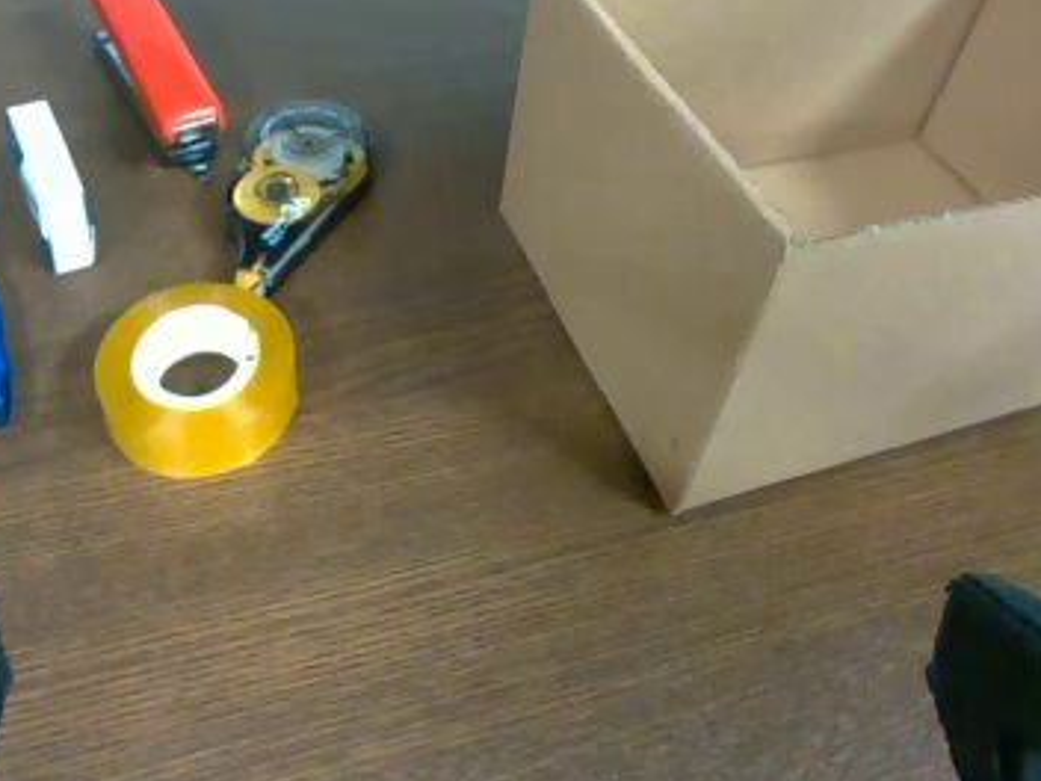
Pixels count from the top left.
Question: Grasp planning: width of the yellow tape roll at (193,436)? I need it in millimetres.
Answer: 51 mm

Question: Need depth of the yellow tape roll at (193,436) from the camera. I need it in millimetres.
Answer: 251 mm

